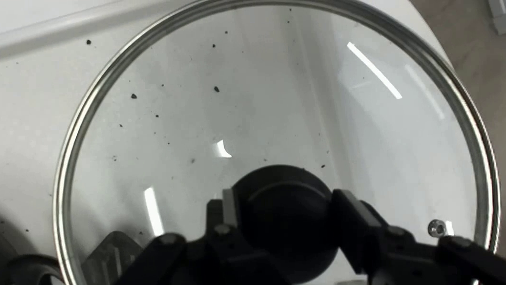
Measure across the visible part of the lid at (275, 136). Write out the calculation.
True span ≈ 24.5 cm
Edge pixels: (57, 171), (474, 106)
Apparent span = √((474 − 57)² + (171 − 106)²) = 422 px
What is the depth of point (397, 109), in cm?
41.0
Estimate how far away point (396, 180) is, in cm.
42.3
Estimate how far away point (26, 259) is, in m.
0.270
